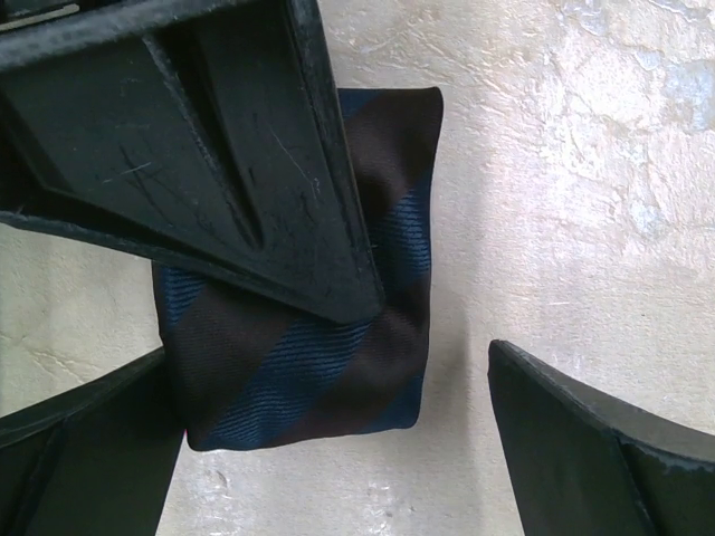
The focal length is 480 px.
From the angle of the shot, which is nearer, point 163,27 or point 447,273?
point 163,27

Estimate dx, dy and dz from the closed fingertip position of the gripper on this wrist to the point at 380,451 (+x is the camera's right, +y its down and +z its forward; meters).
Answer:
(0.013, 0.041, 0.024)

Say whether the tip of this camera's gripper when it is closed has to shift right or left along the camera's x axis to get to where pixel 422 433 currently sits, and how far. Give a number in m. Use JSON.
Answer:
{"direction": "right", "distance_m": 0.028}

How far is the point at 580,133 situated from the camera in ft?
0.540

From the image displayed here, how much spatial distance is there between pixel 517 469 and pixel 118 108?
117 mm

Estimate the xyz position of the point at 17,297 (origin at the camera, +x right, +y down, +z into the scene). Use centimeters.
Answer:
(-12.5, 1.1, 17.8)

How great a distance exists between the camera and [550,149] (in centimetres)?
16.5

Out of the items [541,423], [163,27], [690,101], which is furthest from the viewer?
[690,101]

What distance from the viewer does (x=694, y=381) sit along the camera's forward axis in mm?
166

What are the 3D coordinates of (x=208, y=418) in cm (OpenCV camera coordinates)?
(-3.5, 3.6, 11.5)

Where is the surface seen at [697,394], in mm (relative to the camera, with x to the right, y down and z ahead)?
(120, 45, 166)

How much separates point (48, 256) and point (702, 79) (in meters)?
0.239

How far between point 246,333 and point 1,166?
0.056 metres

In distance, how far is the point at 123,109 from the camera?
77mm

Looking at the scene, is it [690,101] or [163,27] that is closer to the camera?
[163,27]

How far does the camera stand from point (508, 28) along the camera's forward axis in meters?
0.164

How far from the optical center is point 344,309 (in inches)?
4.36

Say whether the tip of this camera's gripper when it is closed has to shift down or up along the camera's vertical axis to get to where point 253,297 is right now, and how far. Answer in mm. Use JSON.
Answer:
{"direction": "up", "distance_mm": 18}

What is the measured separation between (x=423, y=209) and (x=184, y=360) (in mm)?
66

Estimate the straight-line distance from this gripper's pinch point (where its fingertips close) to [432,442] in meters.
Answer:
0.054

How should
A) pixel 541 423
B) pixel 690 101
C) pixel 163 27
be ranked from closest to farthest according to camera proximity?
1. pixel 163 27
2. pixel 541 423
3. pixel 690 101

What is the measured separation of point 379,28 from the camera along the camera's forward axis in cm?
16.7

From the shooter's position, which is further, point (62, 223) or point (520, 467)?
point (520, 467)

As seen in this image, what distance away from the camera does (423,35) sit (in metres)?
0.166

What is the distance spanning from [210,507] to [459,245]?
0.132 meters

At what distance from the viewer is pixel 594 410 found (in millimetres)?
89

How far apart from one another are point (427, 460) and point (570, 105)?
0.441 feet
